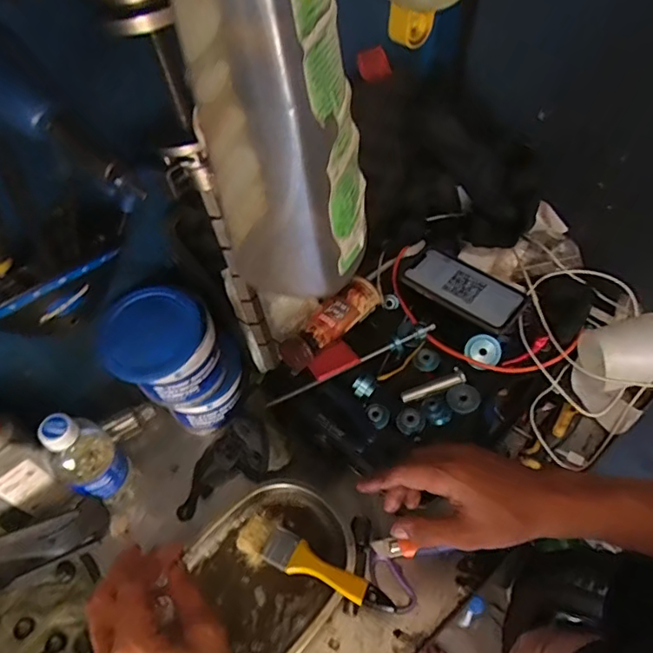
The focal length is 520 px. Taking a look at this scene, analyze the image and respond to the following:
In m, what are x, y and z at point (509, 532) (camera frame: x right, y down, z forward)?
(0.146, 0.165, 0.419)

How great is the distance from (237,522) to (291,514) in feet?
0.199

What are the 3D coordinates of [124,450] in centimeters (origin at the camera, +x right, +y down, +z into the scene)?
(-25.5, 15.6, 65.9)

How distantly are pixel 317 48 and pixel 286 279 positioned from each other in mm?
102

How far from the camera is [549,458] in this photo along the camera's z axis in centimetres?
61.2

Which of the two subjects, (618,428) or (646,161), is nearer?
(646,161)

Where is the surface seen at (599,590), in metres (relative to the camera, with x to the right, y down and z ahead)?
(0.448, 0.432, 0.858)

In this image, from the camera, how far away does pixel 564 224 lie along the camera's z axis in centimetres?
68.8

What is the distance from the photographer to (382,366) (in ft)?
2.113

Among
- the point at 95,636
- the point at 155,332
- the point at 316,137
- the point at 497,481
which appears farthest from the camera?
the point at 155,332

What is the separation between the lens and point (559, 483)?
43.2cm

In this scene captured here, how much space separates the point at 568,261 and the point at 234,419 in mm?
466

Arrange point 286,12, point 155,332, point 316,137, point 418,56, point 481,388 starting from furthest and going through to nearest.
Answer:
point 481,388
point 418,56
point 155,332
point 316,137
point 286,12

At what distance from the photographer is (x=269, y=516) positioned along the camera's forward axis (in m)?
0.586

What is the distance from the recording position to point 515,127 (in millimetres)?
645

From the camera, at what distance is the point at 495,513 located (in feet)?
1.374

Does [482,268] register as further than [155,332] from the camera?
Yes

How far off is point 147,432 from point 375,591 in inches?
13.41

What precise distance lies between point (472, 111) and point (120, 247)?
448 mm

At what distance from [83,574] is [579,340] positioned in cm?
61.6

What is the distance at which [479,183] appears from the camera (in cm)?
61.7

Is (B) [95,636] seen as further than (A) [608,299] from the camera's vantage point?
No

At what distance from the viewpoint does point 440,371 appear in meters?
0.659
